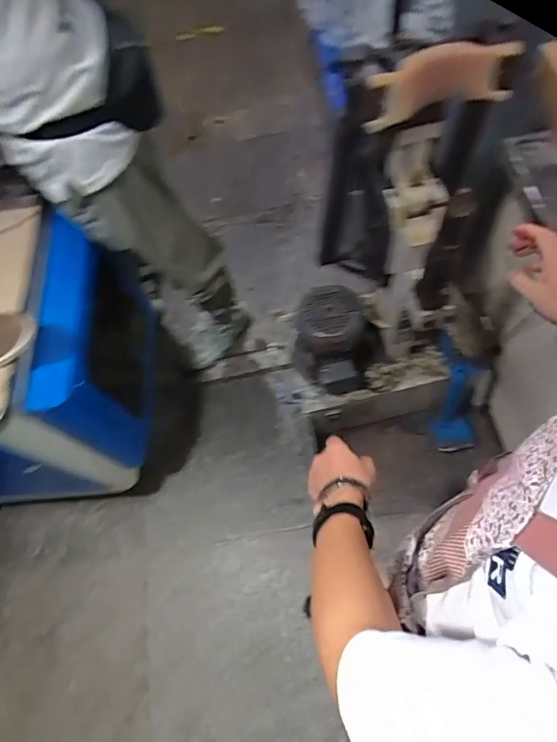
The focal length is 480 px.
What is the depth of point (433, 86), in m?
0.615
